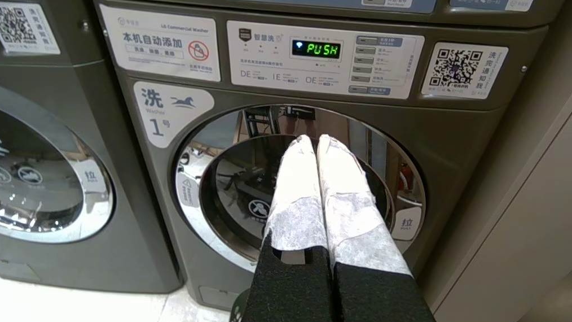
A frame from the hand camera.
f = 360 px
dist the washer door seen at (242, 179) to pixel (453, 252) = 526 millimetres.
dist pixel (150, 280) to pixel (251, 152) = 714 millimetres.
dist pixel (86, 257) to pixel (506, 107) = 1133 millimetres.
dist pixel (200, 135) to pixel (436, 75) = 416 millimetres.
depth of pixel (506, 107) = 644 millimetres.
